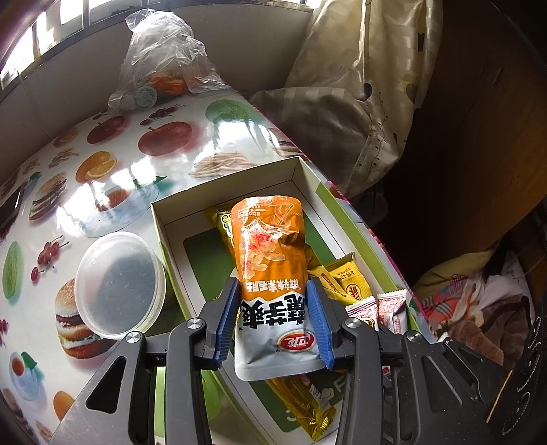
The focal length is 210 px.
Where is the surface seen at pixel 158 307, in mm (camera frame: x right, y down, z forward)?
(-65, 44, 102)

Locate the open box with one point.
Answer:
(161, 223)

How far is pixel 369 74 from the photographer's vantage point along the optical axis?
0.341 meters

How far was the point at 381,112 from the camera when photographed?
1.281 ft

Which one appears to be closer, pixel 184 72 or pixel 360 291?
pixel 360 291

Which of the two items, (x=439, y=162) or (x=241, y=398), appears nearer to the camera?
(x=241, y=398)

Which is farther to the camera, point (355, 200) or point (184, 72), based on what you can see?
point (355, 200)

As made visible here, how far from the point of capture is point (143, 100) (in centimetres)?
28.0

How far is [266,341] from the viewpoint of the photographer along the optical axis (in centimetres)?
10.1

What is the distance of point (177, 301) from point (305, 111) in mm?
494

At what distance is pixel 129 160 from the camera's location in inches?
8.86

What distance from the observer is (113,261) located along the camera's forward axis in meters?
0.104

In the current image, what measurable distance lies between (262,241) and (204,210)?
88mm

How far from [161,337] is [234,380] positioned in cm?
8.9

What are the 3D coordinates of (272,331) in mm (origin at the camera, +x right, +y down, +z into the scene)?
(1, 54, 104)

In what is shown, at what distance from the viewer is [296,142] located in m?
0.503

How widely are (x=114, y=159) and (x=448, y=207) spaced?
947 millimetres

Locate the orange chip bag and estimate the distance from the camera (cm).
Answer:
[267, 260], 12.4 cm

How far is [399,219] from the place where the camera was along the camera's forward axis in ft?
2.553
